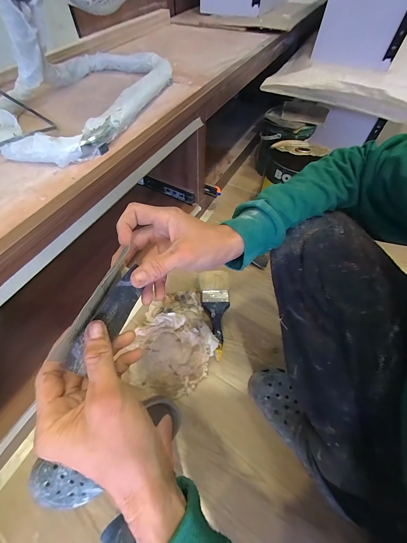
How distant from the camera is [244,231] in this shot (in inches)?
10.80

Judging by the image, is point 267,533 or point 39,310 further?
point 39,310

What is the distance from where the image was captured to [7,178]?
317 millimetres

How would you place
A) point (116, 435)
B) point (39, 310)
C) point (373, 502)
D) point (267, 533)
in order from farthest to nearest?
point (39, 310) → point (267, 533) → point (373, 502) → point (116, 435)

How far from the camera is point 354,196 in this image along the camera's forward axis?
1.061ft

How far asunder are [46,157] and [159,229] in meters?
0.218

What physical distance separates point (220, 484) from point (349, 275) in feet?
1.455

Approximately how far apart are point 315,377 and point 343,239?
213 mm

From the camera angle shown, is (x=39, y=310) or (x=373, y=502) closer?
(x=373, y=502)

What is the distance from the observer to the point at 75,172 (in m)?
0.323

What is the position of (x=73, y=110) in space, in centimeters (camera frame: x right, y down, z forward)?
(-26.0, -32.3, 42.7)

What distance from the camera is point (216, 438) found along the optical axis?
1.725 feet

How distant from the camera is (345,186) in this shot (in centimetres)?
31.3

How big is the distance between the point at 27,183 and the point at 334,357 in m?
0.490

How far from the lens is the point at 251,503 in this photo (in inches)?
19.12

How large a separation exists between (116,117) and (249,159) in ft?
2.406

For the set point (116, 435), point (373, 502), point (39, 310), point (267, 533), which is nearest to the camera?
point (116, 435)

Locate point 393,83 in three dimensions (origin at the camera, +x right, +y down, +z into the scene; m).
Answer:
(0.526, -0.529, 0.648)

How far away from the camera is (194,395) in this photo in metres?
0.553

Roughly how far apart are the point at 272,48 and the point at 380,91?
367mm

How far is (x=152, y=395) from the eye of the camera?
1.811 feet

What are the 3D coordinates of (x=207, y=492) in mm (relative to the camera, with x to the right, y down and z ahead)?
(3, 389, 491)

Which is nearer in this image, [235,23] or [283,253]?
[283,253]
